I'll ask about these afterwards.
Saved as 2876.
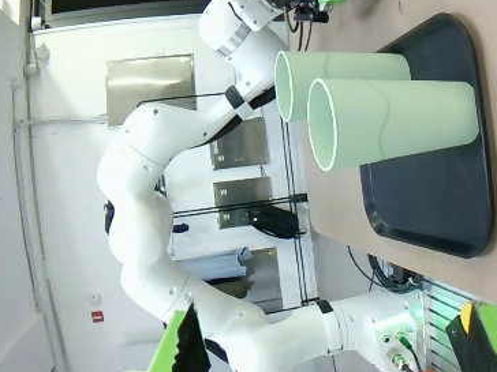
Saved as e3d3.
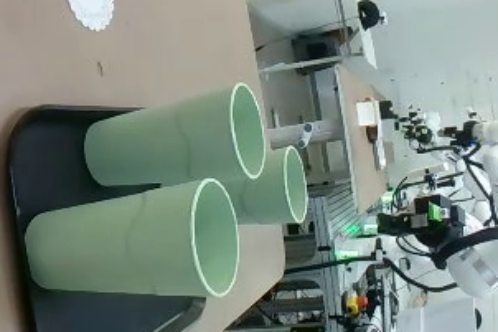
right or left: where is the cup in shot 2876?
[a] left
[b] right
[b]
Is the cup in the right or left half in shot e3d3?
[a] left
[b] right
[a]
